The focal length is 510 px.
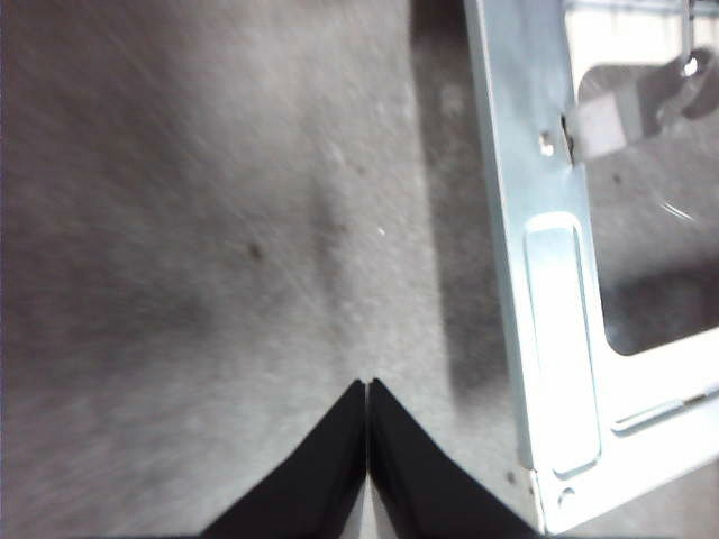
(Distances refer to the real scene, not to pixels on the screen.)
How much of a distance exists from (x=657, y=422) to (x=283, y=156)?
0.462 ft

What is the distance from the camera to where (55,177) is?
0.13 meters

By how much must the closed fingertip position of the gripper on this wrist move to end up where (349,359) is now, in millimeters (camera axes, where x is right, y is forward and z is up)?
(-7, 40, 1)

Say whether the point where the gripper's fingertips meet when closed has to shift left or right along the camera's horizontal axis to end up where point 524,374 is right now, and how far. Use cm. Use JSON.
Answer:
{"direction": "right", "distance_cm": 4.1}

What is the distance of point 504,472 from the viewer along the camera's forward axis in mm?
188

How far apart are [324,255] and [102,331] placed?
6.5 cm

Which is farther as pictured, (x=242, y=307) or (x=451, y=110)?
(x=451, y=110)

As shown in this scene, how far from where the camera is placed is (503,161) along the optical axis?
135mm

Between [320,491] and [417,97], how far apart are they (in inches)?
5.34

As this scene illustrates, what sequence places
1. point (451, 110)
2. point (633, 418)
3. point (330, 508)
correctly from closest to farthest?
point (330, 508) → point (633, 418) → point (451, 110)

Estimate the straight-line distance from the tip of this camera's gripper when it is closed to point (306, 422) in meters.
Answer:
0.04

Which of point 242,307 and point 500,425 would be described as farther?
point 500,425

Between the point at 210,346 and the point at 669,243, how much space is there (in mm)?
195

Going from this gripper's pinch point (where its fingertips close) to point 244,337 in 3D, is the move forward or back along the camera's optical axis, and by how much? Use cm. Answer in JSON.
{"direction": "forward", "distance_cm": 2.6}

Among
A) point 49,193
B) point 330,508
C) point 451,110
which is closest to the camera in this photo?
point 330,508

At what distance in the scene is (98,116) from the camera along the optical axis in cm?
13.5

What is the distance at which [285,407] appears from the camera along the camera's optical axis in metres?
0.15

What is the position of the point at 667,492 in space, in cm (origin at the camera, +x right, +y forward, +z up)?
(13.1, 22.3, -9.7)

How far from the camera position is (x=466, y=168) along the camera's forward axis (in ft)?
0.59

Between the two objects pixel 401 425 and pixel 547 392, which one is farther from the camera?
pixel 547 392

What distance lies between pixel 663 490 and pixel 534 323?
14.3 centimetres

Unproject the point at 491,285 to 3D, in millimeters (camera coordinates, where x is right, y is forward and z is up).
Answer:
(45, 186, -6)

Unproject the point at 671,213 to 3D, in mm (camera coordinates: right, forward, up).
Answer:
(132, 224, 25)

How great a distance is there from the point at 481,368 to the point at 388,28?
121 mm

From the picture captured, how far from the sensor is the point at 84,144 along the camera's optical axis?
133 mm

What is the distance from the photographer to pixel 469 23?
0.14 meters

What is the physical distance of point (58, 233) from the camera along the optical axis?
0.429ft
